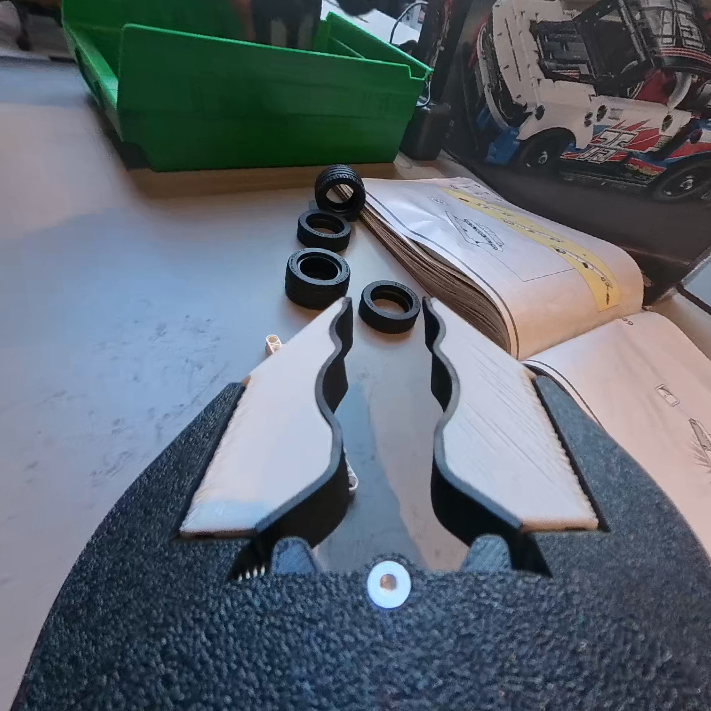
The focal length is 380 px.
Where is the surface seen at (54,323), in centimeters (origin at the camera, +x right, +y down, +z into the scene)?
(-15.9, -1.8, 22.1)

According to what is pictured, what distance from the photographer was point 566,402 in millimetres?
85

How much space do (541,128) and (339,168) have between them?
0.824 ft

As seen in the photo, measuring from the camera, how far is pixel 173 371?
0.214m

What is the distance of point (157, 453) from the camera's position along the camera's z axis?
0.606 ft

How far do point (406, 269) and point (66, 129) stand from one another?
0.324m

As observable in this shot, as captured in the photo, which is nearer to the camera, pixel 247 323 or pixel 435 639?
pixel 435 639

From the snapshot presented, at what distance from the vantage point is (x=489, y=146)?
1.501 ft

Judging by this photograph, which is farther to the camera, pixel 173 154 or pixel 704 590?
pixel 173 154

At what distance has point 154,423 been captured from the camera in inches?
7.61

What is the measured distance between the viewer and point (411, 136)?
18.31 inches

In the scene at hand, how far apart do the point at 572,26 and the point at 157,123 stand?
39.3 cm

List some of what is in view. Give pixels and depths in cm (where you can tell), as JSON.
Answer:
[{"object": "box", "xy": [625, 61], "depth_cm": 30.9}, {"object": "table", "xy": [63, 306], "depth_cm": 22.9}, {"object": "tyre", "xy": [389, 306]}, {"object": "white beam", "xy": [274, 342]}, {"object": "open manual", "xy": [527, 257], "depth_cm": 29.0}]

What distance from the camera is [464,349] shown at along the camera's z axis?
0.104 metres

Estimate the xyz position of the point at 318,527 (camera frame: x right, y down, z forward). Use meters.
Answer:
(-0.006, 0.032, 0.073)

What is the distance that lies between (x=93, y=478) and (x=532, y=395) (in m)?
0.179

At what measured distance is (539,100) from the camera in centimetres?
38.6

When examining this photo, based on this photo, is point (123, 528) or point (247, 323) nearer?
point (123, 528)
